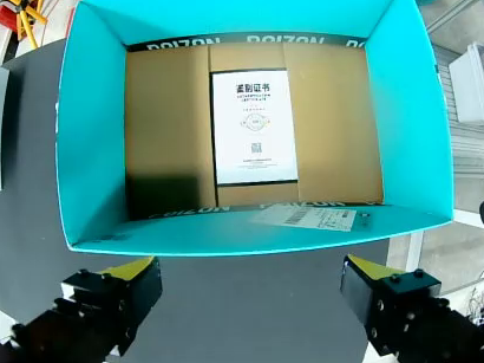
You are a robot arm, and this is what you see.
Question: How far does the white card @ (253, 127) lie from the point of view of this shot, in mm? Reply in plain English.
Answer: The depth of the white card @ (253, 127) is 348 millimeters.

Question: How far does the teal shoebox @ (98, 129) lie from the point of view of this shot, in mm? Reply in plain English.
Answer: The depth of the teal shoebox @ (98, 129) is 268 millimeters.

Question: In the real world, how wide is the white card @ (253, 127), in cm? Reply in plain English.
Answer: From the image, the width of the white card @ (253, 127) is estimated at 11.6 centimeters.

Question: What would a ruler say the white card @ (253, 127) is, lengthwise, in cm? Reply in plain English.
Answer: A ruler laid along the white card @ (253, 127) would read about 16.6 centimeters.

